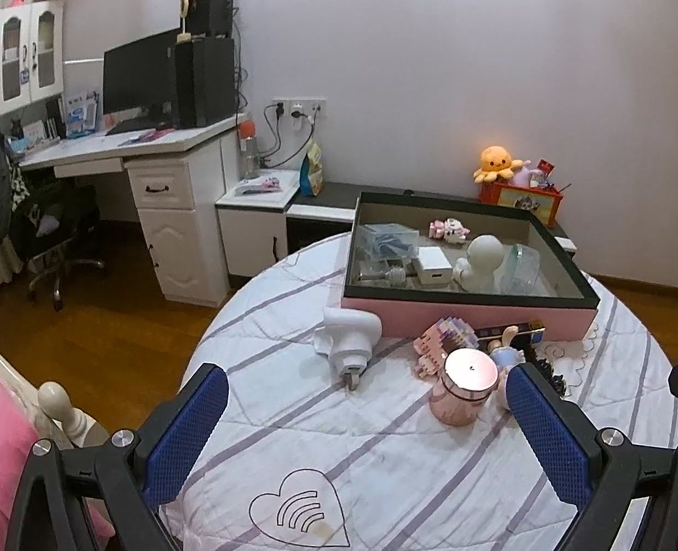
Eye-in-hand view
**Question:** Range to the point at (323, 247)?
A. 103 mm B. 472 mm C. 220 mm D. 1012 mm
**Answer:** B

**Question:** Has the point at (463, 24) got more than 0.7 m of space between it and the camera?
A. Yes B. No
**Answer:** A

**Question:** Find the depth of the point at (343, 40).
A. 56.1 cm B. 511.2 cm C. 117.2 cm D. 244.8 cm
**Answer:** C

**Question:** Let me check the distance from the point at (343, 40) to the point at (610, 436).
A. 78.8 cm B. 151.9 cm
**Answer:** B

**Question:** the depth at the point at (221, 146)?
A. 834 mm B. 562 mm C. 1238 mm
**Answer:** C

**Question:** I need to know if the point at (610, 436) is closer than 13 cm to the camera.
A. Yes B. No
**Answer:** A

